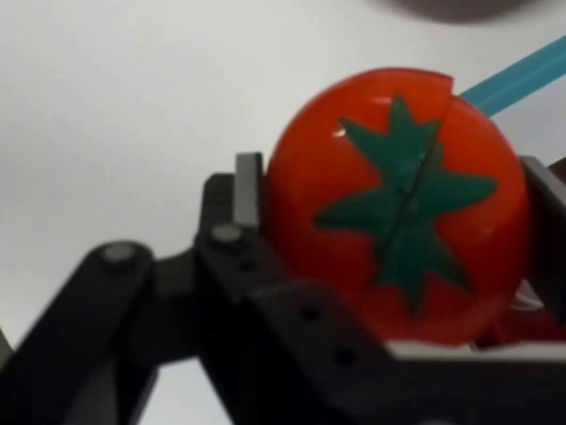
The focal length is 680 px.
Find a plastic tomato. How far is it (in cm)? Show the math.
Location: (397, 187)
Opposite edges: (305, 105), (503, 313)
Size in pixels = sqrt((503 - 305)^2 + (313 - 105)^2) = 287 px
True size: about 6.2 cm
Distance = focal length * true size / size in pixels = 680 * 6.2 / 287 = 14.7 cm
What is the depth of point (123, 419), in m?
0.106
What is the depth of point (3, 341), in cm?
114.2
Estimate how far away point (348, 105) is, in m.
0.152
